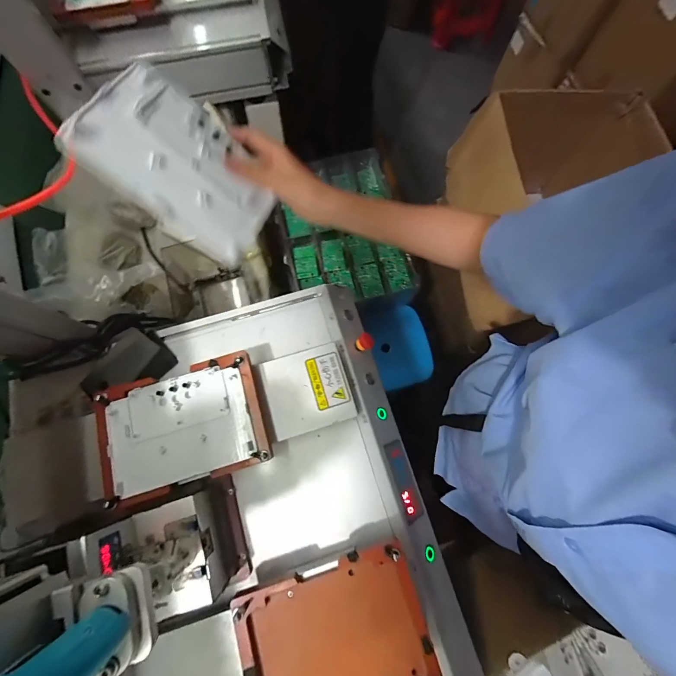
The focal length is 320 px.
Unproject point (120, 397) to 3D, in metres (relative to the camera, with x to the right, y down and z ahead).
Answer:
(-0.305, 0.083, 0.450)

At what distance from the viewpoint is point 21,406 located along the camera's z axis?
505 mm

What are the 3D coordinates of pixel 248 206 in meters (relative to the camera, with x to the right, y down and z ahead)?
(-0.113, -0.166, 0.404)

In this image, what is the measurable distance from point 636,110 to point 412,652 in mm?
1237

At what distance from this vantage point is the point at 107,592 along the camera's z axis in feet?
0.787

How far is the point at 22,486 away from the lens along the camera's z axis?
1.443 ft

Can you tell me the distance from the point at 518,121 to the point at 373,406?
87.9cm

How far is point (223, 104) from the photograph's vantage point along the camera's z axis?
79.8 cm

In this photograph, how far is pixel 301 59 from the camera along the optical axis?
4.271 feet

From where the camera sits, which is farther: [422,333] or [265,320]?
[422,333]

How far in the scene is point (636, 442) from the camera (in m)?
0.200

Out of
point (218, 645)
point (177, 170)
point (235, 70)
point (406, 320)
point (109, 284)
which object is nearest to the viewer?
point (177, 170)

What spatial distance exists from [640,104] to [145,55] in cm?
115.7

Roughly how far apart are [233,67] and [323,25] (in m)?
0.673

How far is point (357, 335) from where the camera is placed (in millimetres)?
566

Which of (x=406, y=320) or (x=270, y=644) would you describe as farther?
(x=406, y=320)

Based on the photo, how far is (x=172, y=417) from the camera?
1.459ft

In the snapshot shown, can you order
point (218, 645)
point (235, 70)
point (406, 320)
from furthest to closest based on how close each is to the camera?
point (406, 320)
point (235, 70)
point (218, 645)

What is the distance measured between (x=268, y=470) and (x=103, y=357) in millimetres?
329

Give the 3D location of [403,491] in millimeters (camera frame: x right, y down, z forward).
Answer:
(100, 234, 491)

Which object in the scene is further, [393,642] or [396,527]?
[396,527]

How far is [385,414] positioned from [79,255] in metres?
0.755

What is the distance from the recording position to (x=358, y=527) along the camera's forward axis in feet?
1.552
